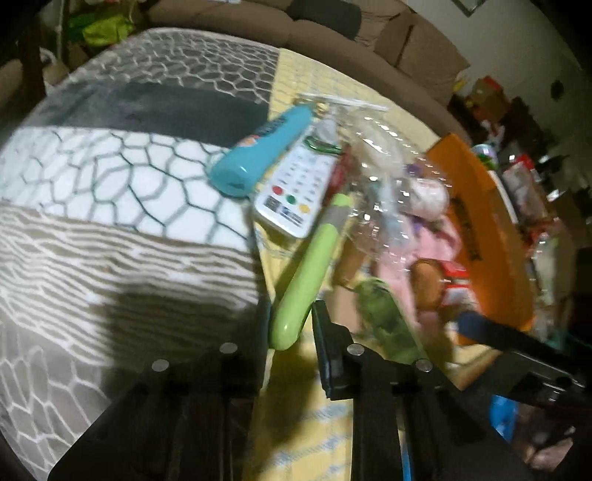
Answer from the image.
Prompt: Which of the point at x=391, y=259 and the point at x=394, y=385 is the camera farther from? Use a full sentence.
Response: Between the point at x=391, y=259 and the point at x=394, y=385, the more distant from the lens is the point at x=391, y=259.

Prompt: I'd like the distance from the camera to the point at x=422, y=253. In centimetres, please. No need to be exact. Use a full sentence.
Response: The camera sees the point at x=422, y=253 at a depth of 22cm.

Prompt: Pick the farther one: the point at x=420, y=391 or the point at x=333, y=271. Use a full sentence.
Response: Out of the point at x=420, y=391 and the point at x=333, y=271, the one further from the camera is the point at x=333, y=271.

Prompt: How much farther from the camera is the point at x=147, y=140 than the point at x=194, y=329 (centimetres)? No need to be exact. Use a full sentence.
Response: Compared with the point at x=194, y=329, the point at x=147, y=140 is farther from the lens by 3cm.

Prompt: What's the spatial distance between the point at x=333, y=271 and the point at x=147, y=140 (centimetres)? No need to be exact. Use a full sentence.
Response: The point at x=333, y=271 and the point at x=147, y=140 are 19cm apart.

